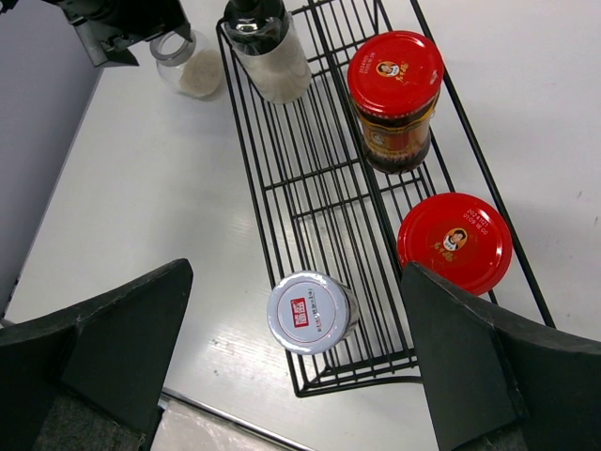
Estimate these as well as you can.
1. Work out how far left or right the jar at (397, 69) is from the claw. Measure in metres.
right 0.066
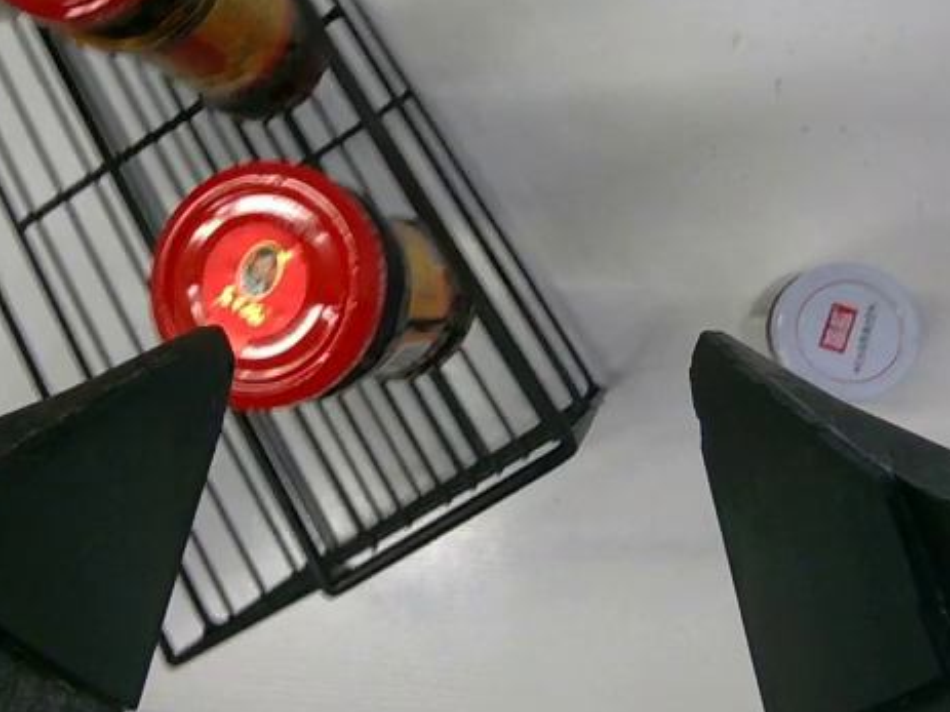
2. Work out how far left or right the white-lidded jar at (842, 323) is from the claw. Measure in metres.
right 0.161
